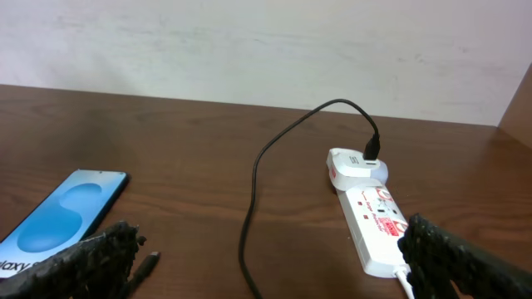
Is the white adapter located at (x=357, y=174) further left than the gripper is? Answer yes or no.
no
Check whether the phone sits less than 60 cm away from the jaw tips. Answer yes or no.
yes
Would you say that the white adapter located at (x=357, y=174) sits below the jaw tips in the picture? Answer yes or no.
no
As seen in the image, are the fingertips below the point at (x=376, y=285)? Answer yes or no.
no
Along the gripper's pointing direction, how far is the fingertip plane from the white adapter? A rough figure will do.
about 23 cm
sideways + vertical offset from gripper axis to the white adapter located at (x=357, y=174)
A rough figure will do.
right 12 cm, then down 10 cm
